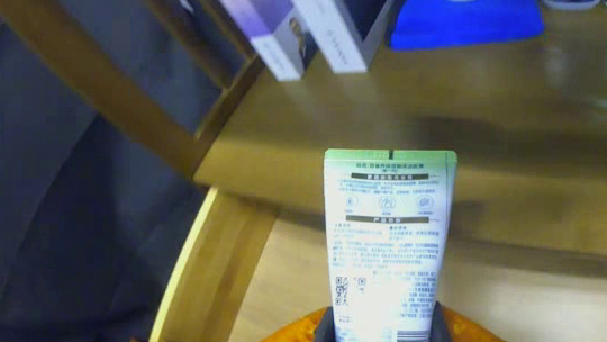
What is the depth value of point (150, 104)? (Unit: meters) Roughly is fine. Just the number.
0.29
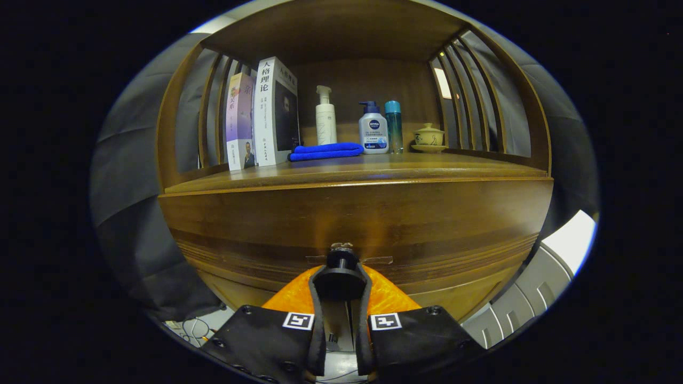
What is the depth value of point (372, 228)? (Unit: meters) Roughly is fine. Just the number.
0.12
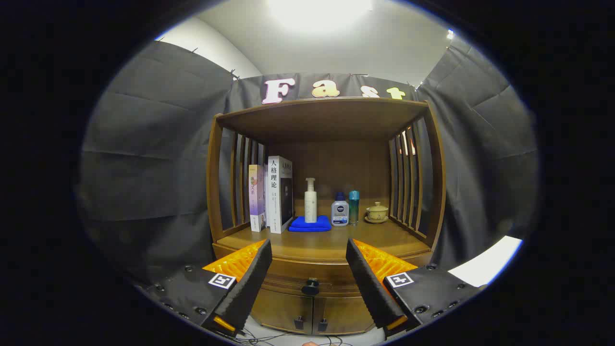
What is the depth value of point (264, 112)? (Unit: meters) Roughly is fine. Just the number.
0.35
